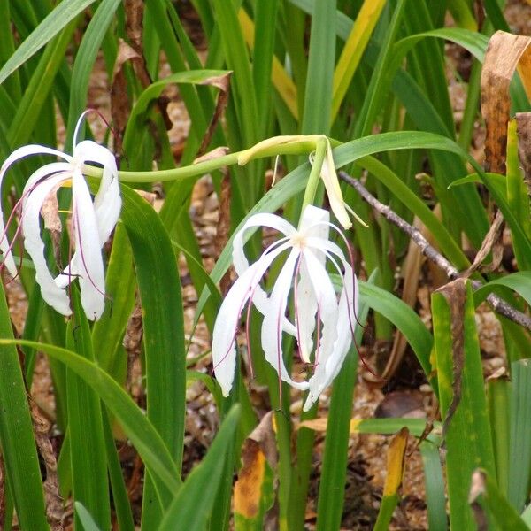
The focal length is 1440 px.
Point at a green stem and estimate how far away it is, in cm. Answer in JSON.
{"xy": [207, 165], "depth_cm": 79.3}
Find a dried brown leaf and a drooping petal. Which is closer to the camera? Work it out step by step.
Dried brown leaf: at (458, 341), depth ≈ 83.4 cm
Drooping petal: at (304, 284), depth ≈ 75.6 cm
Compare the depths: 75.6 < 83.4
Closer: drooping petal
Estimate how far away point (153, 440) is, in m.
0.791
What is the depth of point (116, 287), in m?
1.009
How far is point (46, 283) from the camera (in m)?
0.782
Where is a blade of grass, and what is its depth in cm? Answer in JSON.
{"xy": [158, 333], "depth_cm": 87.3}
